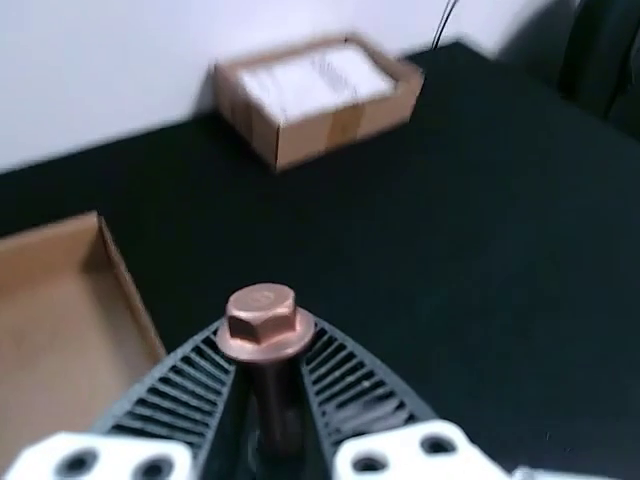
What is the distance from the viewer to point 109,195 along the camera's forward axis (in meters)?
0.437

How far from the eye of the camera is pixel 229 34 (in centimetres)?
48.0

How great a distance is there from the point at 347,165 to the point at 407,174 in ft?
0.216

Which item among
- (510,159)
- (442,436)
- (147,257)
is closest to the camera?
(442,436)

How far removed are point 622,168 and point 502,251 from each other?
0.755 ft

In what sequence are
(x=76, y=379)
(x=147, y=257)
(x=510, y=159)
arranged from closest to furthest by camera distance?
(x=76, y=379)
(x=147, y=257)
(x=510, y=159)

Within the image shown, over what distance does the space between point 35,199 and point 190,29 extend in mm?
222

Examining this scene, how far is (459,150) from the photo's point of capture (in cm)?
52.7

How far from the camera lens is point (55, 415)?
0.285 meters

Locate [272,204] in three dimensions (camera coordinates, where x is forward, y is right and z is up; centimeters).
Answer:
(44.6, -4.7, 3.4)

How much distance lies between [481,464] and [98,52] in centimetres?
45.9

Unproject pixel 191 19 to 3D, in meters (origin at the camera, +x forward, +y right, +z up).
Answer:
(0.446, -0.126, 0.215)

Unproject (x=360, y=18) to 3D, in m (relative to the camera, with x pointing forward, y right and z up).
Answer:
(0.559, 0.050, 0.272)

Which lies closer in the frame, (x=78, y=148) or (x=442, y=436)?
(x=442, y=436)

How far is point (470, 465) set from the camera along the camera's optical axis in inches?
2.85

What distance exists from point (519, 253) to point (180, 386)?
0.392 metres

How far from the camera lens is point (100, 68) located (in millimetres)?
424

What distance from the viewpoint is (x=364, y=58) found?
0.559 m

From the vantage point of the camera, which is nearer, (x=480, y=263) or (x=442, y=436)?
(x=442, y=436)

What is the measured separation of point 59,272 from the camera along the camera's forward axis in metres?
0.349

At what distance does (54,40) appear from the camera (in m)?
0.385

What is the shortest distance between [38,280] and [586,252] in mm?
475
